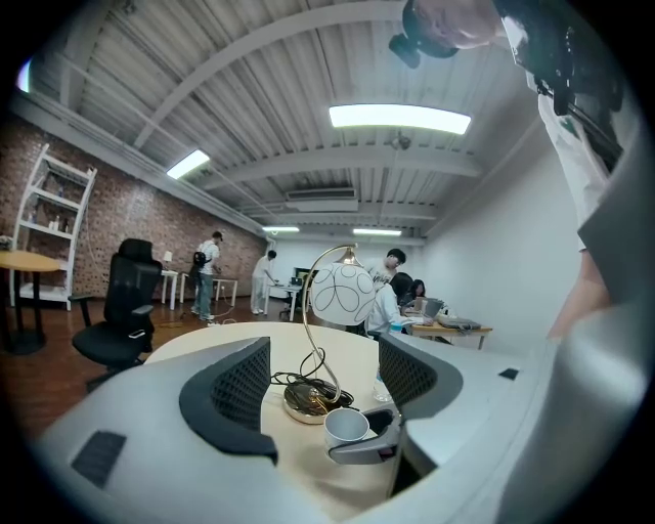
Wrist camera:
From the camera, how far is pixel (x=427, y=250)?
411 centimeters
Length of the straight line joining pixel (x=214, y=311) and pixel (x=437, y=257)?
555 centimeters
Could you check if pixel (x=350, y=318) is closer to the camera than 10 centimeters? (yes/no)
no
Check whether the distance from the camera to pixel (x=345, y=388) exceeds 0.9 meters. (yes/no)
no
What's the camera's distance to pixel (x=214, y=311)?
296 centimeters
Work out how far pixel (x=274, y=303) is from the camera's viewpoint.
514 centimeters
